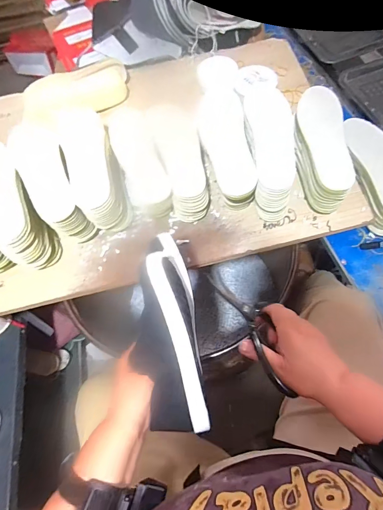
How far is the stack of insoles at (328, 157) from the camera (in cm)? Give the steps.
Edge pixels: (310, 86), (335, 210)
True span: about 26.4 cm
Apparent span = sqrt((335 - 310)^2 + (210 - 86)^2) = 126 px
Focal length: about 300 px
Depth = focal length * true span / apparent span = 300 * 26.4 / 126 = 62.9 cm
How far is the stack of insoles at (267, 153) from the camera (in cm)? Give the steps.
Edge pixels: (260, 84), (277, 221)
True span: about 28.8 cm
Apparent span = sqrt((277 - 260)^2 + (221 - 84)^2) = 138 px
Depth = focal length * true span / apparent span = 300 * 28.8 / 138 = 62.6 cm
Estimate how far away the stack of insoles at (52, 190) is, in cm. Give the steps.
Edge pixels: (24, 124), (78, 242)
True span: about 25.5 cm
Apparent span = sqrt((78 - 24)^2 + (242 - 124)^2) = 130 px
Depth = focal length * true span / apparent span = 300 * 25.5 / 130 = 58.8 cm
